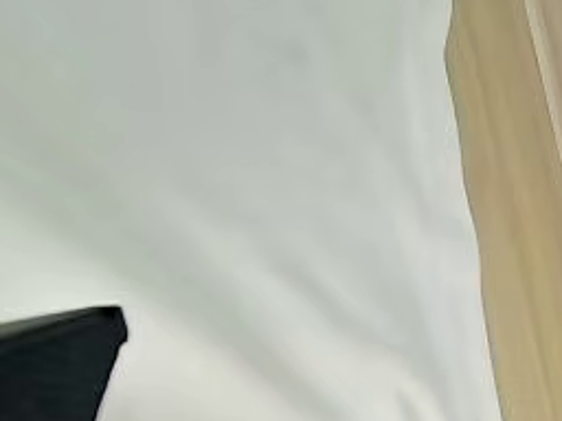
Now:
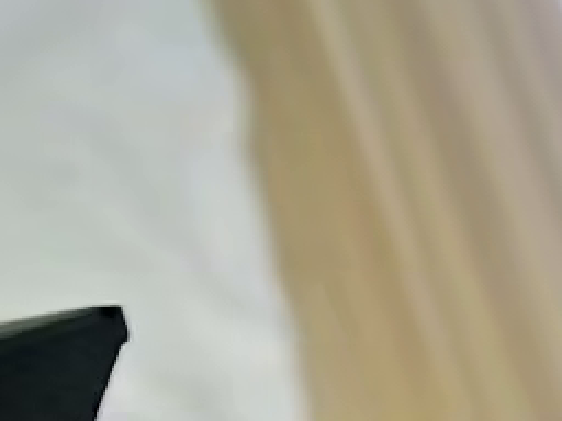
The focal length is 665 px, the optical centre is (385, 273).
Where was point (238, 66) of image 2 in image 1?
out of view
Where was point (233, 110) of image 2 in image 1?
[439, 18]
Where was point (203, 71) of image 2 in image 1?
out of view
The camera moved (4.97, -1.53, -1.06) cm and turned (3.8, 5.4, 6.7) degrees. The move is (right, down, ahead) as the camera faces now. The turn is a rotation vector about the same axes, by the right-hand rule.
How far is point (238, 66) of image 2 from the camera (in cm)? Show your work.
Same point in image 1: out of view, so can't triangulate
Depth by eye ≈ 29.9 cm
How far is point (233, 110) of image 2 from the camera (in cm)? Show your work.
Same point in image 1: (439, 18)
Lens distortion: small
With the camera's turn undone = (439, 18) rotated by (-3.8, -5.4, -6.7) degrees = (349, 67)
Disparity in x = 349 − 233 = 116 px
Pixels from centre = 349 − 385 = -36 px
Depth = (focal length × move right − pixels from centre × move ahead) ÷ disparity = (665 × 4.97 − (-36) × (-1.06)) ÷ 116 = (3305.05 − 38.16) ÷ 116 = 3266.89 ÷ 116 = 28.2 cm
